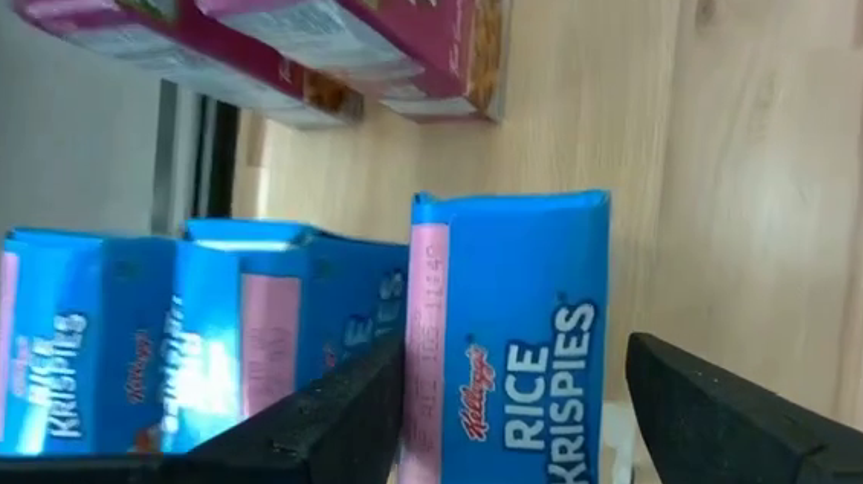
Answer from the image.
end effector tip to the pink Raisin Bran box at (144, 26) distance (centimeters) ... 14.0
